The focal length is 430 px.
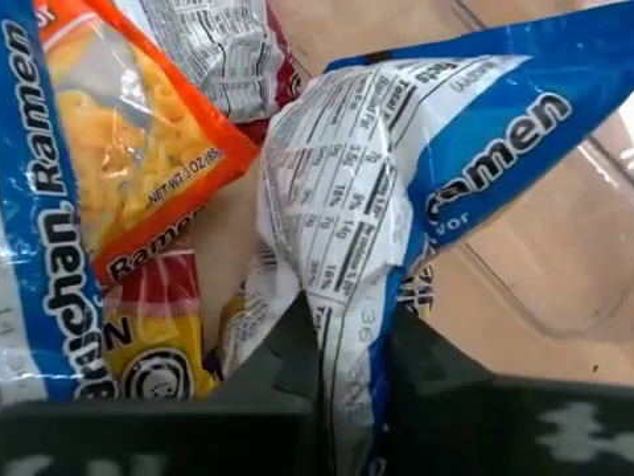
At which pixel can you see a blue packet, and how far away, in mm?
[399,185], 85 mm

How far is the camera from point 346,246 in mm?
83

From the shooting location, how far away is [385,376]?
80 millimetres

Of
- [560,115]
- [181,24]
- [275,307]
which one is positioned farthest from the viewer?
[181,24]

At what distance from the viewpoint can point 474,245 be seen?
19.6cm

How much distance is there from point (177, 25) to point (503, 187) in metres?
0.124

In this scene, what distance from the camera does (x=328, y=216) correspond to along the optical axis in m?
0.087

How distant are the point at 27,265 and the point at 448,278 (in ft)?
0.521

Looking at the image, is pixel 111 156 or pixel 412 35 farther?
pixel 412 35

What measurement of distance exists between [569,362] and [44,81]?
218mm

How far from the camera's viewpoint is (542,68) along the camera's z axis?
0.086 metres

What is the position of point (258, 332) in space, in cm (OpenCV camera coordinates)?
(-1.5, 2.4, 10.8)

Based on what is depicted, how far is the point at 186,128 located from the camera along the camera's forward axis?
5.22 inches

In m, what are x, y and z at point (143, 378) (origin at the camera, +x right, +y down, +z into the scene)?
(-0.052, 0.042, 0.125)

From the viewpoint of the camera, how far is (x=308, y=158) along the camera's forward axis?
95mm

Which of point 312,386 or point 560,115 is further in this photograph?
point 560,115

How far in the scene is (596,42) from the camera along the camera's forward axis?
0.279ft
